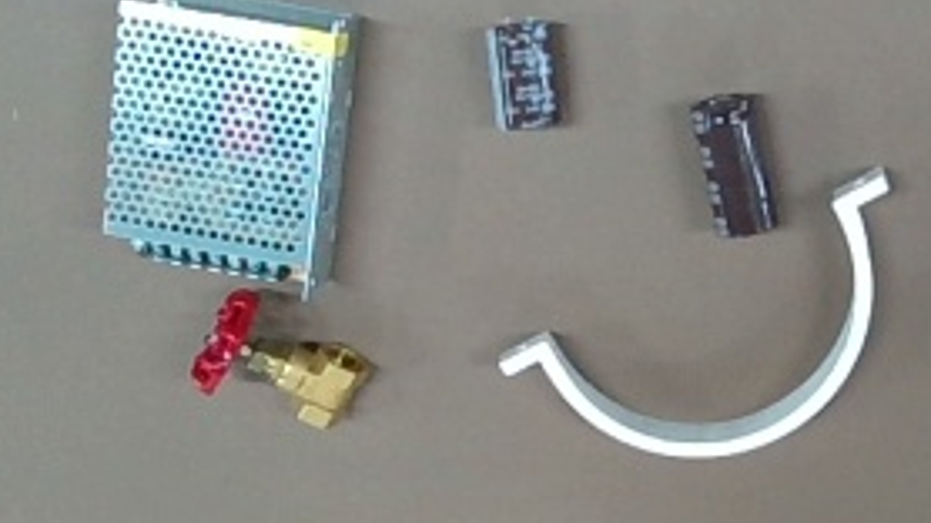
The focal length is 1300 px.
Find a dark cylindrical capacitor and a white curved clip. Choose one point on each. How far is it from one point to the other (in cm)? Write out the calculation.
Dark cylindrical capacitor: at (728, 122), depth ≈ 58.1 cm
White curved clip: at (684, 440), depth ≈ 61.4 cm
Difference in the image plane ≈ 15.0 cm
Depth difference = 61.4 - 58.1 = 3.3 cm
Distance = √(difference in the image plane² + depth difference²) = √(15.0² + 3.3²) = 15.4 cm
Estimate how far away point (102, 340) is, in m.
0.643
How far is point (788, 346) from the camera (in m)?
0.620
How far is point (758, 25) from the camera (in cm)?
59.4
